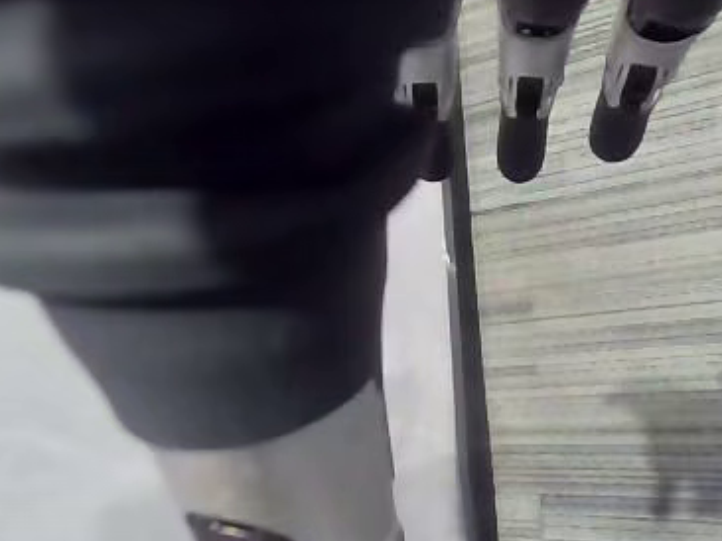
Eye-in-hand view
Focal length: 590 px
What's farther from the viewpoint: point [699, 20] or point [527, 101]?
point [527, 101]
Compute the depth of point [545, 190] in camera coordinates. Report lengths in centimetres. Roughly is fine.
about 68 cm
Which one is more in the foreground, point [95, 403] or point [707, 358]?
point [95, 403]
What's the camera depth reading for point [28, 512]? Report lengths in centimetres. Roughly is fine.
about 30 cm
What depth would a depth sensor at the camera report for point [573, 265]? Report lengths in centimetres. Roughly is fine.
about 64 cm
